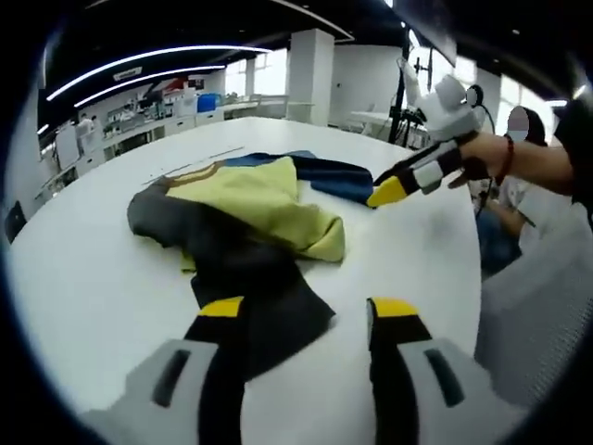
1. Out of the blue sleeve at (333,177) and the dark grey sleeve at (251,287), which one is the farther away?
Farther: the blue sleeve
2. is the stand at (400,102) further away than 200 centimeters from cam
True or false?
false
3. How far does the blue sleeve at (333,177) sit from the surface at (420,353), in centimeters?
Roughly 27.9 centimeters in a straight line.
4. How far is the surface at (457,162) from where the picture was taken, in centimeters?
Roughly 16.9 centimeters.
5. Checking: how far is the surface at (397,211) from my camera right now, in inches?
About 10.6 inches from the camera.
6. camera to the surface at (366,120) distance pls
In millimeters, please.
That's 2006 millimeters.
